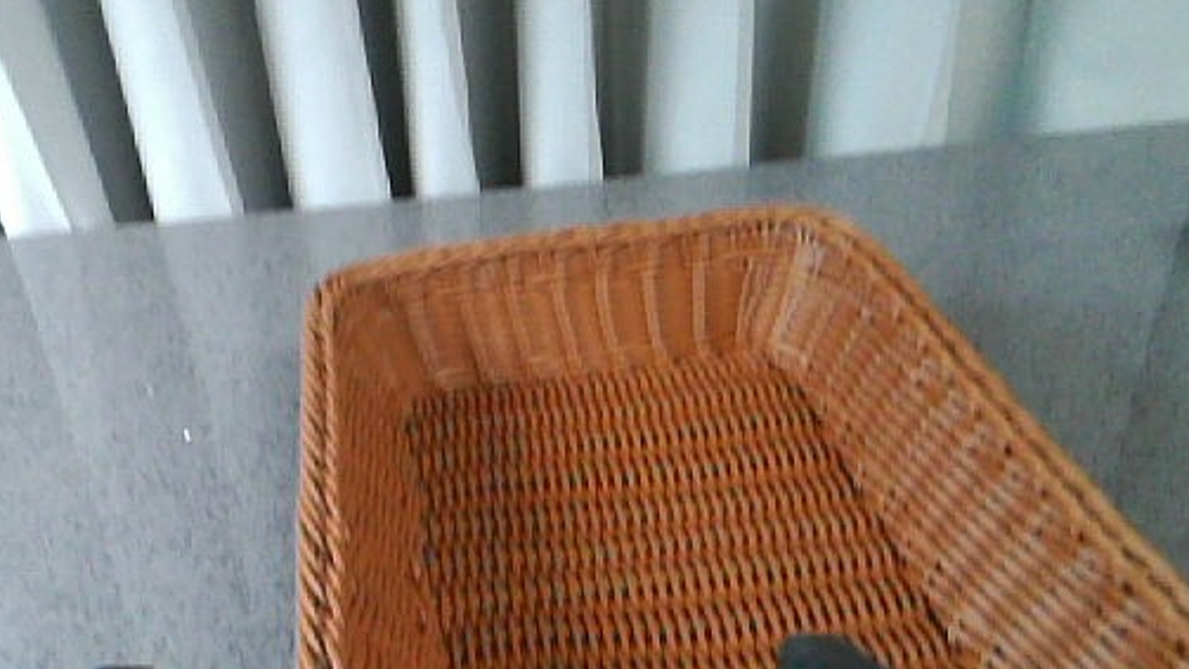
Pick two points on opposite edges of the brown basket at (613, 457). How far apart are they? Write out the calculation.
Physical size ~ 24.1 cm
Edges: (300, 650), (1139, 536)
Size in pixels = sqrt((1139 - 300)**2 + (650 - 536)**2) = 847 px
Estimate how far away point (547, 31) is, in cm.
68.9
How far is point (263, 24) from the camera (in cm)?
68.7
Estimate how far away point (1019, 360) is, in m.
0.537
